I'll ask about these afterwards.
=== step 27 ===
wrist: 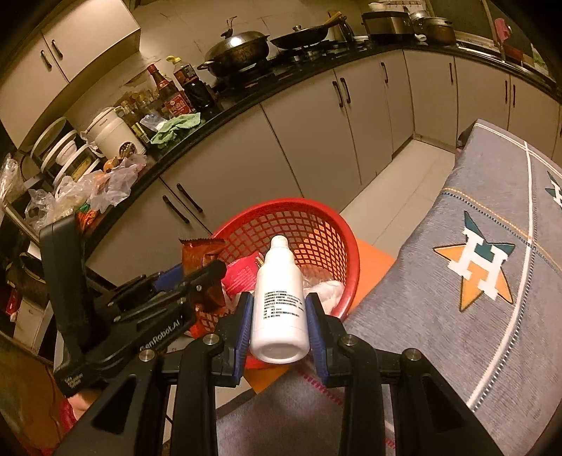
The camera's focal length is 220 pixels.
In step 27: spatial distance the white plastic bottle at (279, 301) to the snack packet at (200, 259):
111 mm.
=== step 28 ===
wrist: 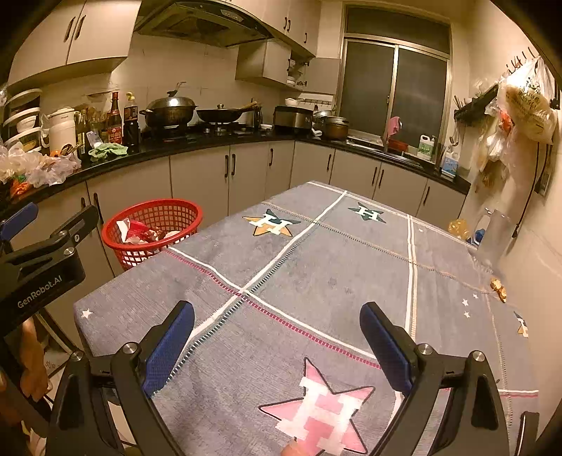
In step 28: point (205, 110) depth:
1149 mm.
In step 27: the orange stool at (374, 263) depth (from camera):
362 mm.
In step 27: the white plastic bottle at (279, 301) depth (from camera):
107 mm.
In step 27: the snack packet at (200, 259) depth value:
191 mm.
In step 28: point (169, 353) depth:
75 mm.
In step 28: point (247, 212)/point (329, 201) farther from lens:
Point (329, 201).
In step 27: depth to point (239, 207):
764 mm.
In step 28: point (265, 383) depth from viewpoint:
158 mm.
